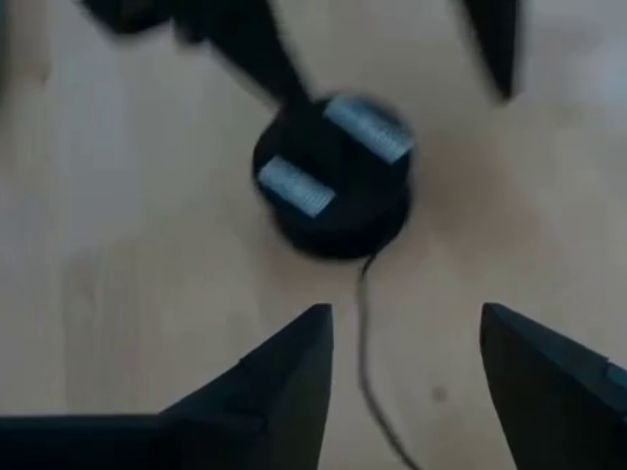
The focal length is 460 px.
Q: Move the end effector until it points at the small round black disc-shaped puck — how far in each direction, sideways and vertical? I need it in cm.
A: Left 2.3 cm / up 2.7 cm
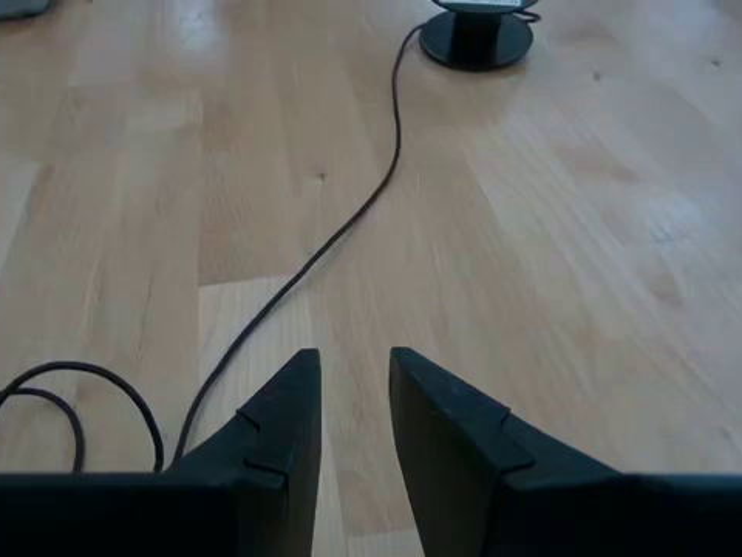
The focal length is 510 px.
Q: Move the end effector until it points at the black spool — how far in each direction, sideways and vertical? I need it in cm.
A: Right 9.2 cm / up 8.7 cm
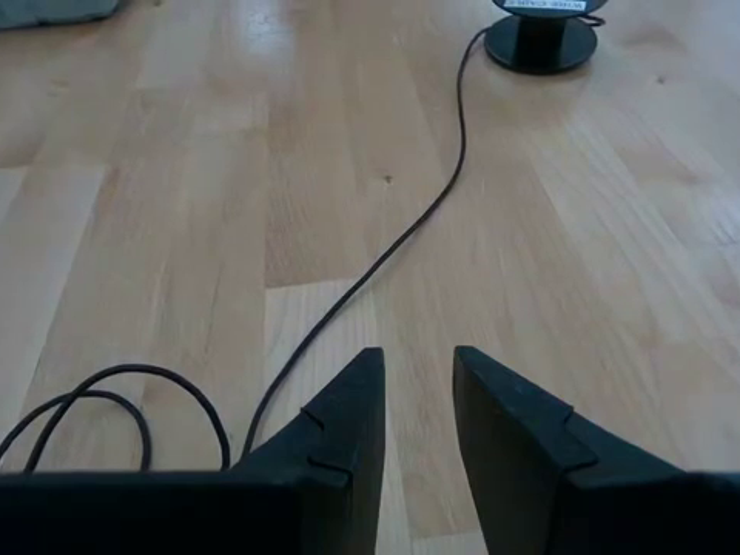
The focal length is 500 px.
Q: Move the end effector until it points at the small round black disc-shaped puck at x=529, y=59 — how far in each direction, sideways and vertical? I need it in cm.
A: Right 8.5 cm / up 7.4 cm
